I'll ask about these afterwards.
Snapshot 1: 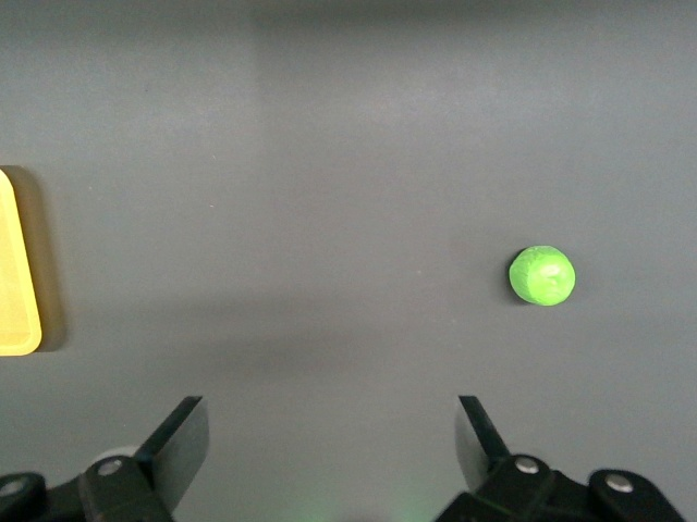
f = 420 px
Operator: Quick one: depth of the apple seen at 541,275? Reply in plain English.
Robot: It's 50.4 centimeters away.
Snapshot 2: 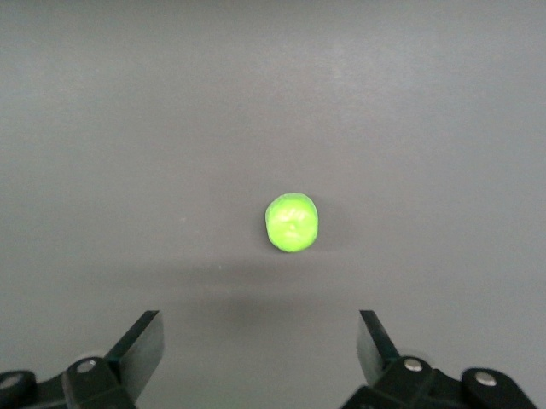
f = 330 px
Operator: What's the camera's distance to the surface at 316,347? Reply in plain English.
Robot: It's 48.6 centimeters away.
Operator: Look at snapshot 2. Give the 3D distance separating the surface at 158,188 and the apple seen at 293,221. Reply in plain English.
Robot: Close to 20.2 centimeters.
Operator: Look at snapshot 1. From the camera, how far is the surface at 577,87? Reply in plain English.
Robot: Roughly 51.8 centimeters.
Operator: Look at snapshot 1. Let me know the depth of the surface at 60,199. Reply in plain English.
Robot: Somewhere near 55.8 centimeters.
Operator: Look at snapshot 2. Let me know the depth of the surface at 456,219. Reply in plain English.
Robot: Looks like 45.4 centimeters.
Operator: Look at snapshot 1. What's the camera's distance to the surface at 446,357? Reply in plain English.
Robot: 59.9 centimeters.
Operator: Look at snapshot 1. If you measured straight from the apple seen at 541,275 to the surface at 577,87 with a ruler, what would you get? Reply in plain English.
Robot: ~24.0 centimeters
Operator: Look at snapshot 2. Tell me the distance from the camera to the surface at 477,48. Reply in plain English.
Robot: 42.3 centimeters from the camera.
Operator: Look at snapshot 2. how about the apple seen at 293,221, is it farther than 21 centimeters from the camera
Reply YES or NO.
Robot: YES
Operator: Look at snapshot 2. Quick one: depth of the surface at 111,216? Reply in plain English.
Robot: About 46.8 centimeters.
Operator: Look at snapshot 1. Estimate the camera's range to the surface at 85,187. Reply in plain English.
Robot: Depth: 55.4 centimeters.
